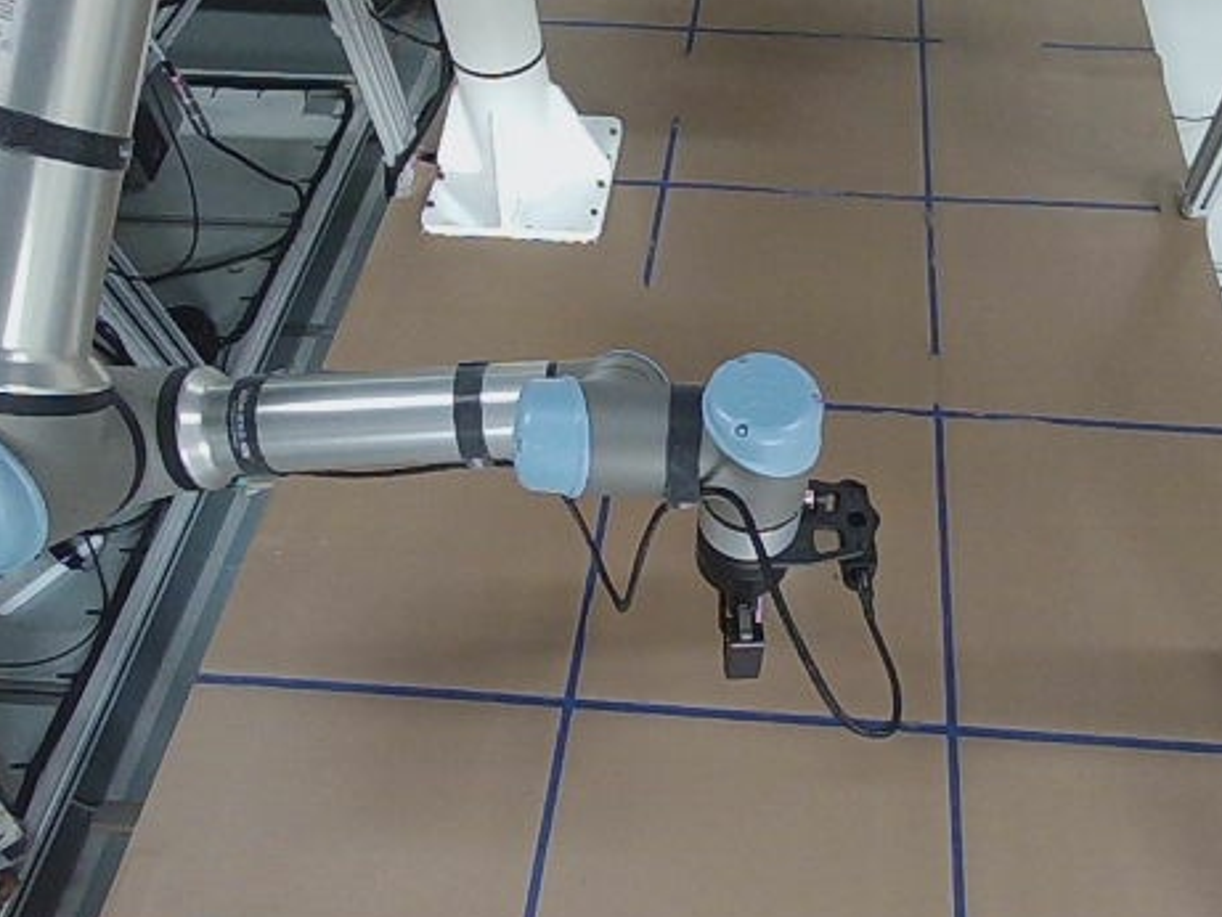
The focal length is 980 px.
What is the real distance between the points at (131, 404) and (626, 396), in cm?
36.9
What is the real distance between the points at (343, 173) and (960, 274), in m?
1.898
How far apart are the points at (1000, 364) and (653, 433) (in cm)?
78.7
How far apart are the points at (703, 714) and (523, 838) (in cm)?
21.0
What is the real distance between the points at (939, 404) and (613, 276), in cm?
48.7
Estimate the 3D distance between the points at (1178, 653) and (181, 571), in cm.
186.9
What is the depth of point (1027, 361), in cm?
129.3
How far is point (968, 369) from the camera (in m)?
1.281
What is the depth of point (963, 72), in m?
1.653
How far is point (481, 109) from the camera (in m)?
1.320
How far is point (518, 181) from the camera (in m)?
1.399
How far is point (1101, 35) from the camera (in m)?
1.710
